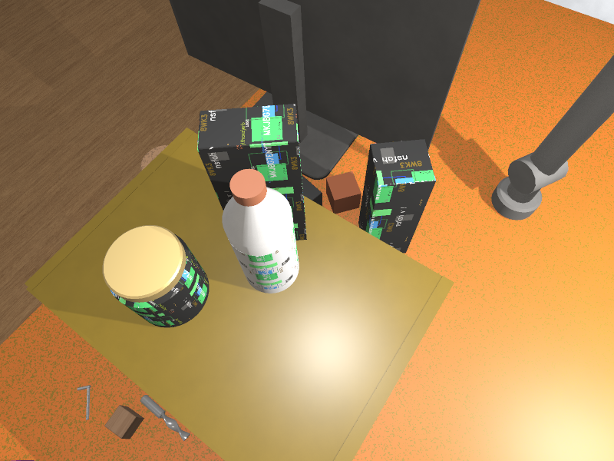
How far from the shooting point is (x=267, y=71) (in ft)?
2.43

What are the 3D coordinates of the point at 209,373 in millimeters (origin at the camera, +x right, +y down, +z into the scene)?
(-108, 159, 464)

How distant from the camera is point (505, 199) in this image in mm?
708

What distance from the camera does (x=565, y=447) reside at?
568 millimetres

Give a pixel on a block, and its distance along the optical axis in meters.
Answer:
(343, 192), 0.711 meters

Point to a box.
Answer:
(396, 190)

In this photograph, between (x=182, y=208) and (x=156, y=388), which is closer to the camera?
(x=156, y=388)

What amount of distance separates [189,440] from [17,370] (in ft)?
0.97

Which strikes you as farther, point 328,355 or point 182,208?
point 182,208

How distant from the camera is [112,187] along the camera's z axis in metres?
1.83

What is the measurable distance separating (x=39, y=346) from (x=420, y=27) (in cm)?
71.9

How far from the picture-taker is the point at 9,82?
7.083 feet

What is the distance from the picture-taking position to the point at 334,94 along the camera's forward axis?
0.69 m

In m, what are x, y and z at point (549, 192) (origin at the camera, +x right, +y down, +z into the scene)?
(0.435, -0.068, 0.752)

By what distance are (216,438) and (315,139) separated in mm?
557

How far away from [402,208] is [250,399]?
0.31 m

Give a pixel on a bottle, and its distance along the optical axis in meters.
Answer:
[261,233], 0.381 meters

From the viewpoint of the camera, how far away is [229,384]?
0.46 meters

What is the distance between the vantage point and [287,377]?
45.9 cm

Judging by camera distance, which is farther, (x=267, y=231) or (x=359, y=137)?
(x=359, y=137)

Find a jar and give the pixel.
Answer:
(156, 276)
